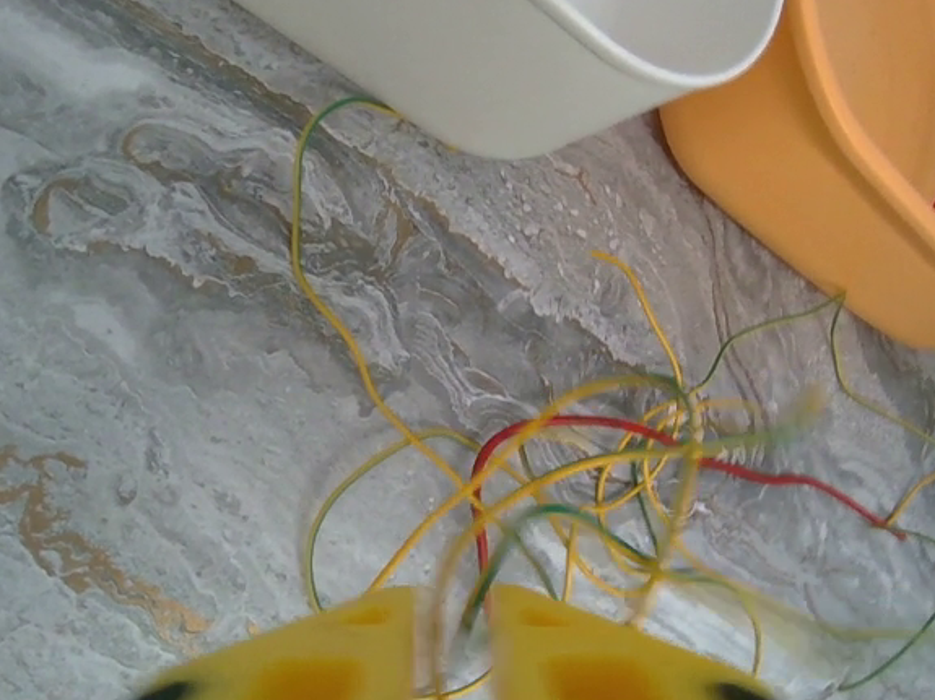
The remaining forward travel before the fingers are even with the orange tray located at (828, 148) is 137 mm.
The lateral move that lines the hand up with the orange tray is 115 mm right.
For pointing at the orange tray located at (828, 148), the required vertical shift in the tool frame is up.
